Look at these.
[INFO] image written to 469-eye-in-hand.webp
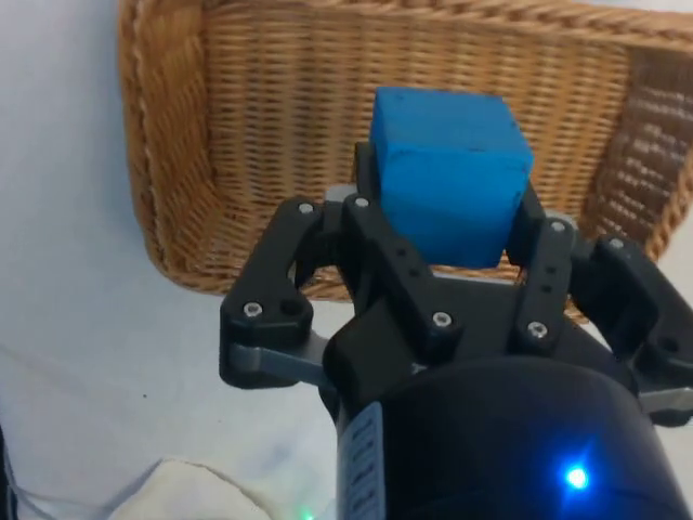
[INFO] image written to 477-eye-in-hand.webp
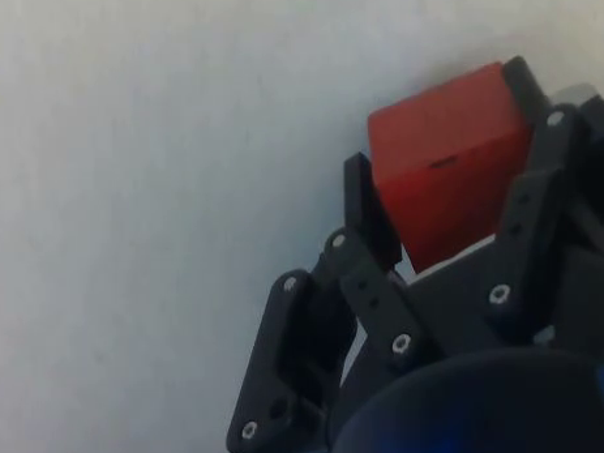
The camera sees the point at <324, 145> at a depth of 12.5 inches.
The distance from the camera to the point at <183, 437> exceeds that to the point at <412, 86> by 3.9 inches.
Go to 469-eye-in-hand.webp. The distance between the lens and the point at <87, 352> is 19.9 inches.
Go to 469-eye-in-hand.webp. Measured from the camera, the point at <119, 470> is 23.7 inches away.
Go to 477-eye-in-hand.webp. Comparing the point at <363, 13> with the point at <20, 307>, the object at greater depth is the point at <20, 307>.
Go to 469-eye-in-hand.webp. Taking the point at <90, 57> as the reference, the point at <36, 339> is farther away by 5.3 inches.
